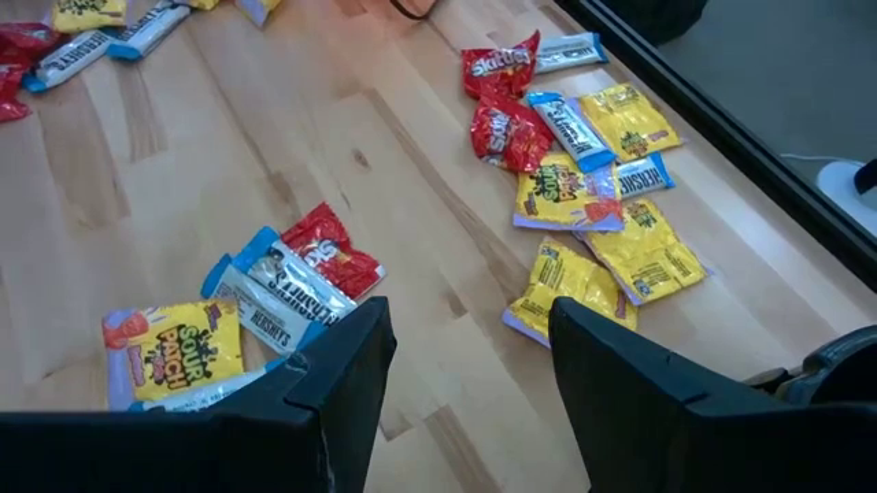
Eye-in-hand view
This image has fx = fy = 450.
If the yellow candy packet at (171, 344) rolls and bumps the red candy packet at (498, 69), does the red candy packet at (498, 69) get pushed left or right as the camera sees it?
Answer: right
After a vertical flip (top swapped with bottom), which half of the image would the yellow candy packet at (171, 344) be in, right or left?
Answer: left
